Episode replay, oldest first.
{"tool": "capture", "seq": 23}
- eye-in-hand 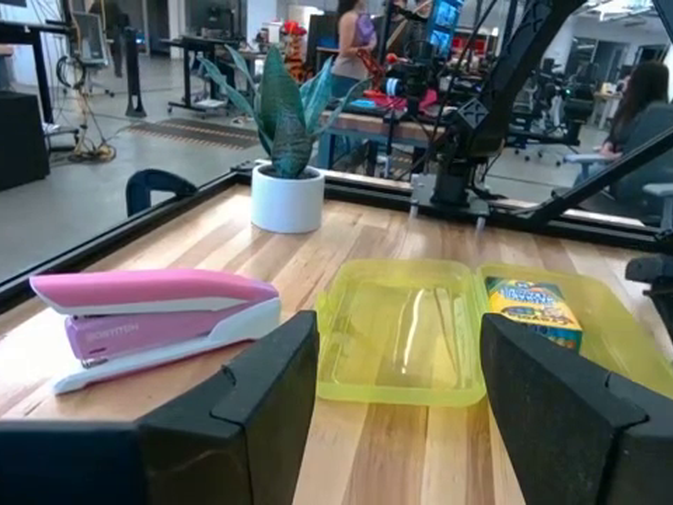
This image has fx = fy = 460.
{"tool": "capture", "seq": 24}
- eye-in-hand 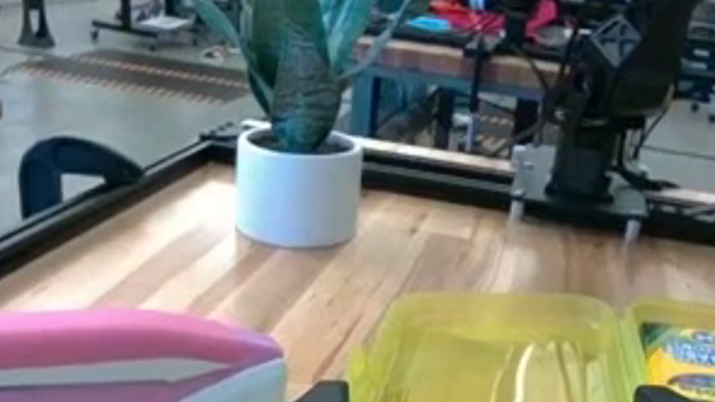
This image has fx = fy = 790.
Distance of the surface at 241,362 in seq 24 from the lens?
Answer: 36.6 cm.
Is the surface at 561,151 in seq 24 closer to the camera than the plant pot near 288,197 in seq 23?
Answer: No.
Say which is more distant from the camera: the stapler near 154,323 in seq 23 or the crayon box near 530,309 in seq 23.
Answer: The crayon box.
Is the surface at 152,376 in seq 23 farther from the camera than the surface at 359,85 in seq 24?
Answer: No.
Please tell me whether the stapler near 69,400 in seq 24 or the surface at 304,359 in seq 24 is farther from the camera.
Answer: The surface at 304,359 in seq 24.
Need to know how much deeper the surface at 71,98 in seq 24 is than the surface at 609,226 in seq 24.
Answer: 361.5 cm.
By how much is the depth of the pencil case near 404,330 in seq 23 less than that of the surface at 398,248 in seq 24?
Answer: 21.2 cm.
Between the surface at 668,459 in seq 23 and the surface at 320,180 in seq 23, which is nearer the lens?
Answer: The surface at 668,459 in seq 23.
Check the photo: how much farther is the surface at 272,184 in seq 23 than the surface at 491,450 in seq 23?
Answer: 29.3 cm.
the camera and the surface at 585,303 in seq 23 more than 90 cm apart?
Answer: No.
